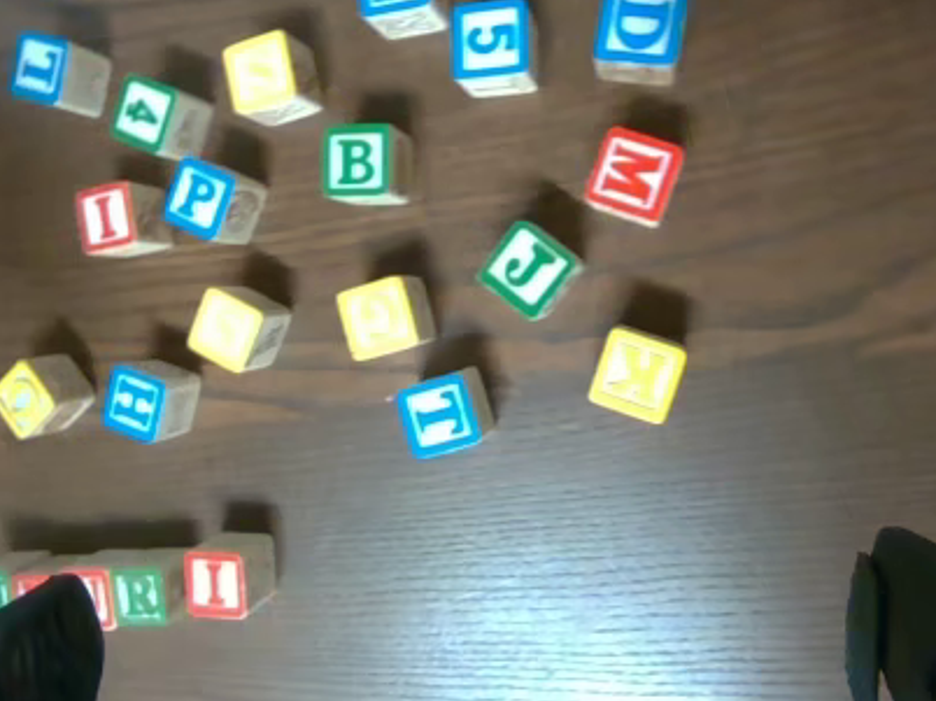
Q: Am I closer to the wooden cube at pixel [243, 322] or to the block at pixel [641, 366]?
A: The block sits closer.
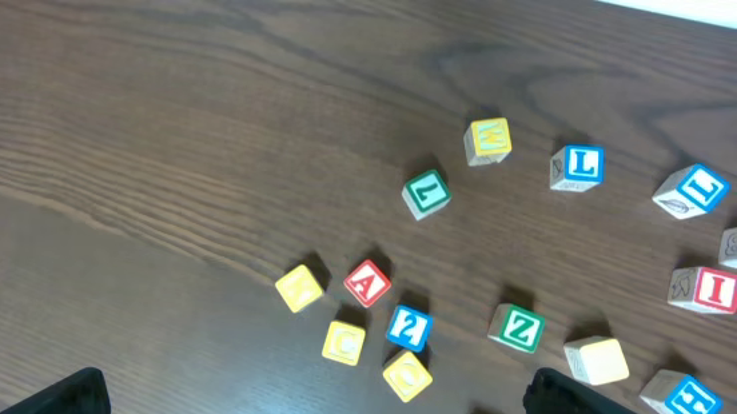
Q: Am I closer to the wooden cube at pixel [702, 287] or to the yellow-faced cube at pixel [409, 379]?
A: The yellow-faced cube sits closer.
